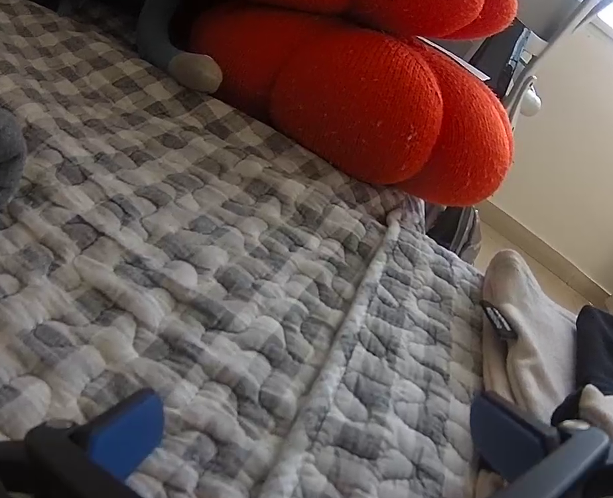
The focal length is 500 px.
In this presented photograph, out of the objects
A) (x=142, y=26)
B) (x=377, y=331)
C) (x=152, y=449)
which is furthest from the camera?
(x=142, y=26)

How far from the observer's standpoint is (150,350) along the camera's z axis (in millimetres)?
169

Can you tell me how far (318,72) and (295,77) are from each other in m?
0.02

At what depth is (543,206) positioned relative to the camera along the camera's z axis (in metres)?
2.09

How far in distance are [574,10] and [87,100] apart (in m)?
1.02

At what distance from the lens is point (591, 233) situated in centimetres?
204.1

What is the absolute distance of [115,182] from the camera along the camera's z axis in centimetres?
24.4

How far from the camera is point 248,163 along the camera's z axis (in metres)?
0.32

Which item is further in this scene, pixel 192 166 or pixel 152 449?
pixel 192 166

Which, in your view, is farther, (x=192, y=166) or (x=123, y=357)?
(x=192, y=166)

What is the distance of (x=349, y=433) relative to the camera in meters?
0.17

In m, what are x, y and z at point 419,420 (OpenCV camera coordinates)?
(0.047, 0.070, 0.192)

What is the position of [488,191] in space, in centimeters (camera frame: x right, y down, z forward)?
(17.0, -5.5, 44.2)

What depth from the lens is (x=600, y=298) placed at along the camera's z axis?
6.766ft

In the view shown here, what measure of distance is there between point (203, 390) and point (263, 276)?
85 mm

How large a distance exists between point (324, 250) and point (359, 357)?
0.306 feet

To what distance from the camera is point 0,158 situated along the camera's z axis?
17.1 centimetres

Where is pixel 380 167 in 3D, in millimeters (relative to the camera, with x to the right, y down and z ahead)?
(58, -64, 384)

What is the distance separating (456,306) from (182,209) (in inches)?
6.61

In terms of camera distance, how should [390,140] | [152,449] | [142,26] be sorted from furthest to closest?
[142,26] → [390,140] → [152,449]

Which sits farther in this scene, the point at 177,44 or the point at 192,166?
the point at 177,44

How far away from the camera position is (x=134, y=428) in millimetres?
117

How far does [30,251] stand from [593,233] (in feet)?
7.73
